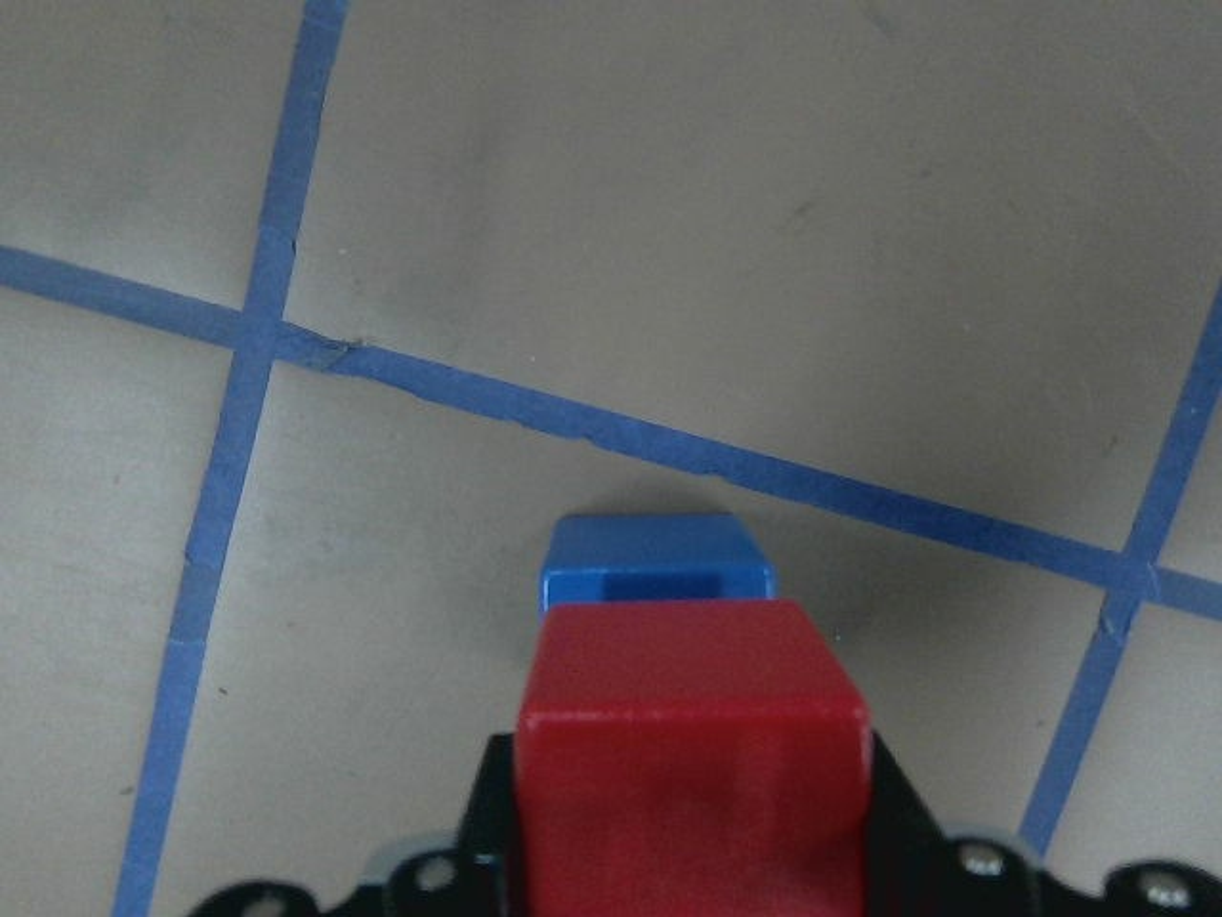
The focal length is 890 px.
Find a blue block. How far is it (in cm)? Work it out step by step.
Pixel: (604, 558)
Edges: (543, 566), (758, 550)
Size in pixels = √((758 - 543)² + (566 - 550)²) = 216 px
Real size ≈ 4.8 cm
Depth = focal length × real size / size in pixels = 890 × 4.8 / 216 = 19.8 cm
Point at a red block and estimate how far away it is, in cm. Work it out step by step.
Pixel: (694, 740)
Edges: (516, 758), (869, 758)
Size in pixels = 869 - 516 = 353 px
Real size ≈ 4.9 cm
Depth = focal length × real size / size in pixels = 890 × 4.9 / 353 = 12.4 cm
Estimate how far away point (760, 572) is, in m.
0.19
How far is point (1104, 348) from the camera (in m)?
0.23
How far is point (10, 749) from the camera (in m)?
0.24
